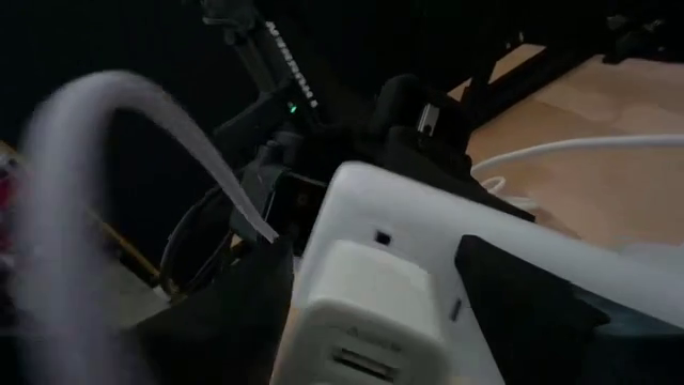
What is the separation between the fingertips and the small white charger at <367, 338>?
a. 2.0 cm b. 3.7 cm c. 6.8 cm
b
